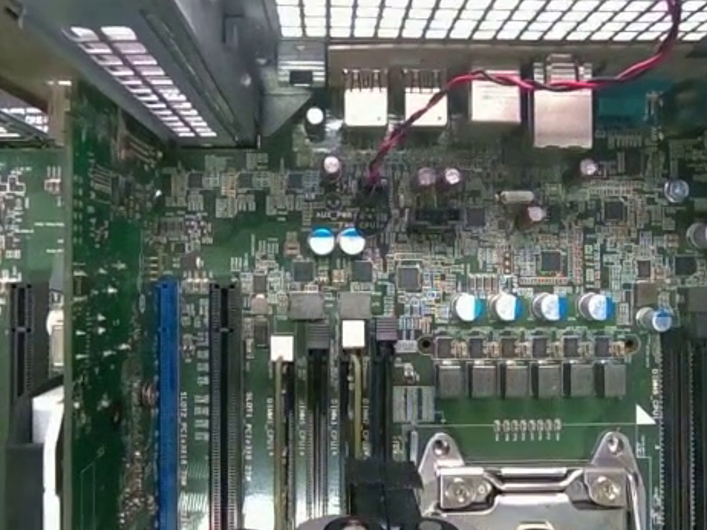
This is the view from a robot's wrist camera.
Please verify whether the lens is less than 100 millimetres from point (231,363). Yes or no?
No

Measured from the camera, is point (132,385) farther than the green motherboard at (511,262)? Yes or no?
No

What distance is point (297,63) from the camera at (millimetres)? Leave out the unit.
166

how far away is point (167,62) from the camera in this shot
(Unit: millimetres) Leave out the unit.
114

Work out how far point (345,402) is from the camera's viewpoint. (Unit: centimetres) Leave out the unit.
19.1

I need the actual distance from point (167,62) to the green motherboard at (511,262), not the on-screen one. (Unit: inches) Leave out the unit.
4.9

